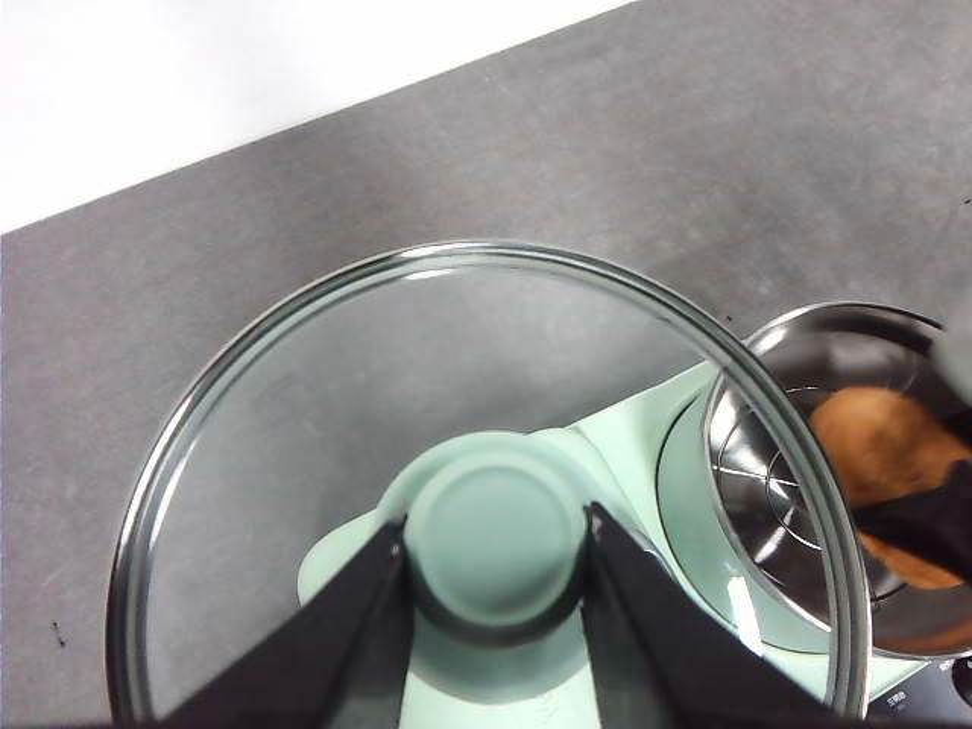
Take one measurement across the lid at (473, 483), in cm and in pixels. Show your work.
True size ≈ 15.7 cm
Endpoints: (138, 483), (834, 483)
Apparent size = 834 − 138 = 696 px
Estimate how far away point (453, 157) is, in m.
0.525
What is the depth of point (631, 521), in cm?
35.3
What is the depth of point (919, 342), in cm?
32.8
